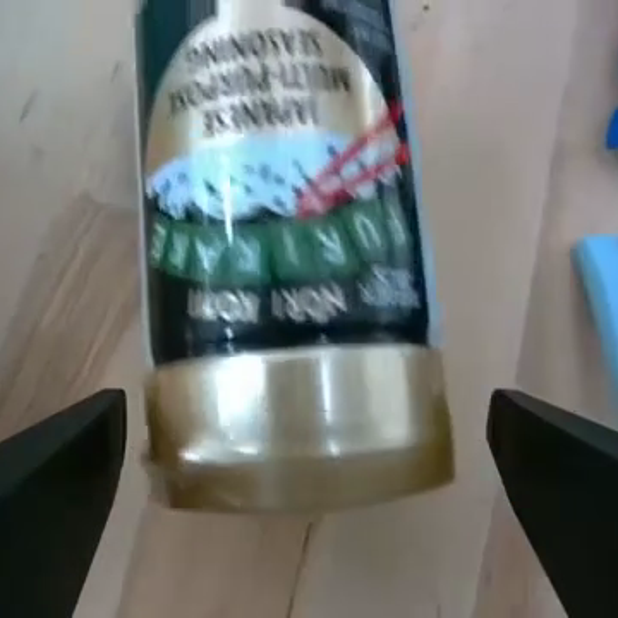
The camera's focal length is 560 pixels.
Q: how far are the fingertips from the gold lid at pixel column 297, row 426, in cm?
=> I'd put it at 2.8 cm.
